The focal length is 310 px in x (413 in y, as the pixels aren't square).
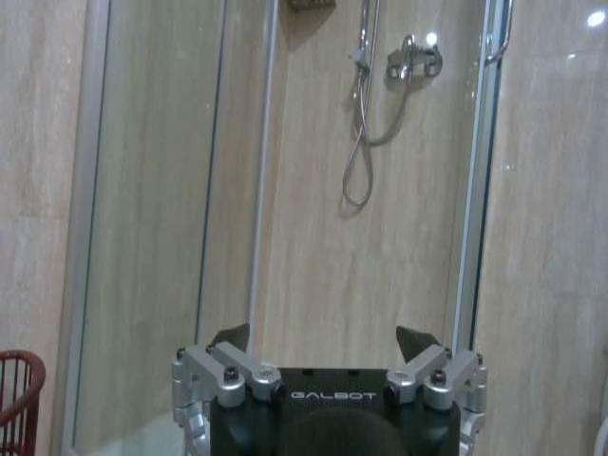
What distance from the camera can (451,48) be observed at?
1.108 metres

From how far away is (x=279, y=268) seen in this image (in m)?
1.329

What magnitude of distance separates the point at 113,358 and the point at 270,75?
0.942 meters

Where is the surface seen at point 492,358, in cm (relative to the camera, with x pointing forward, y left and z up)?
(99.5, -60.1, -31.1)

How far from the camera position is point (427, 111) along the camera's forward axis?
1.129 m

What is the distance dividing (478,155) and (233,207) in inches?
31.55

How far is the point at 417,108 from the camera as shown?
1.141 m

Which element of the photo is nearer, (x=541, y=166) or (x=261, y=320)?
(x=541, y=166)

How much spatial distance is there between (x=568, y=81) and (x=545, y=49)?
105 mm

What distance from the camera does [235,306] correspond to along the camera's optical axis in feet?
3.902

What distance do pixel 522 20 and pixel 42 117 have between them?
4.503 feet

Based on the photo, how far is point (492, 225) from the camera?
1.017 m

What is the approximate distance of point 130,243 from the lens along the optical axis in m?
0.773

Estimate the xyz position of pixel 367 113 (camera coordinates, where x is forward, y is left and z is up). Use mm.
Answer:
(1215, -232, 353)

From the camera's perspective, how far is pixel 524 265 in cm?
98.8

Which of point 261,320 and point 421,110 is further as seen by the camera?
point 261,320

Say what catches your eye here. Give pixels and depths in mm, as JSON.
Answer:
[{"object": "shower hose", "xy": [363, 123], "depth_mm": 1218}]

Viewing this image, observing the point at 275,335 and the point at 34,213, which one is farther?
the point at 275,335
